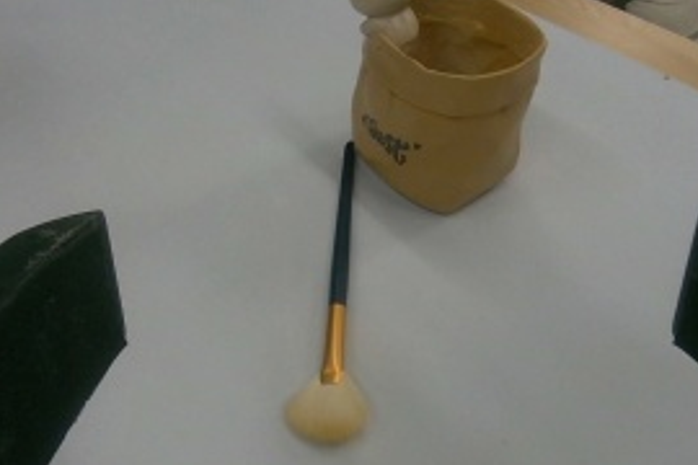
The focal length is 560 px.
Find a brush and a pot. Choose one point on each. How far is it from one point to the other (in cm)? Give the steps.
Brush: at (334, 295), depth ≈ 23.4 cm
Pot: at (445, 96), depth ≈ 22.1 cm
Gap in the image plane ≈ 9.1 cm
Depth gap = 23.4 - 22.1 = 1.3 cm
Total distance = √(gap in the image plane² + depth gap²) = √(9.1² + 1.3²) = 9.2 cm
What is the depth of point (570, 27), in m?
0.439
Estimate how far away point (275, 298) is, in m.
0.239
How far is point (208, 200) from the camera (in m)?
0.279
